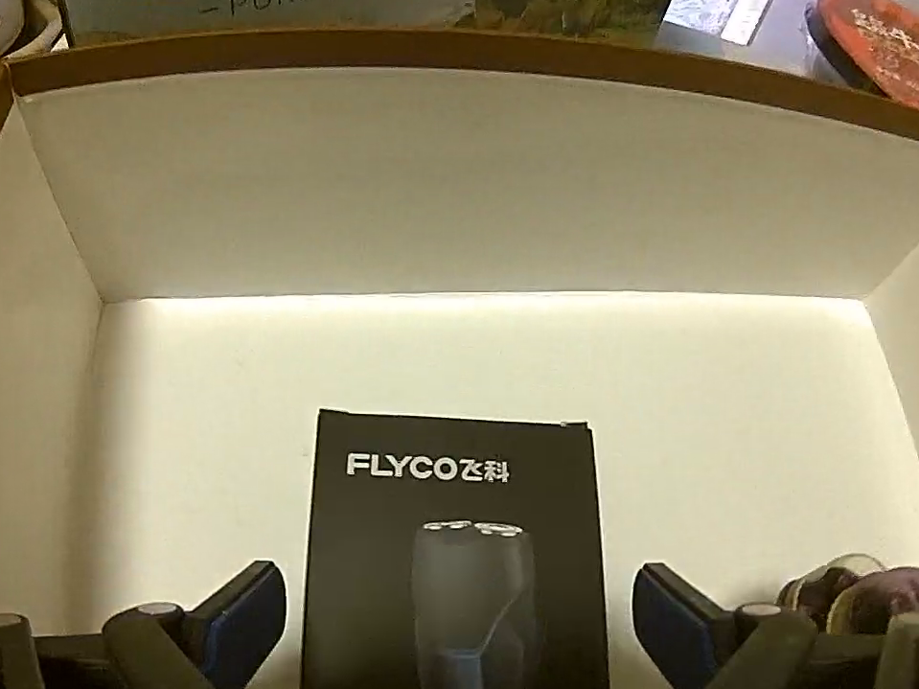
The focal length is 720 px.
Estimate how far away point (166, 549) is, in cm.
21.1
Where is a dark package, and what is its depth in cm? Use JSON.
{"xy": [455, 614], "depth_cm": 17.3}
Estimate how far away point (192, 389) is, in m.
0.236
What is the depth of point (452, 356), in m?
0.256
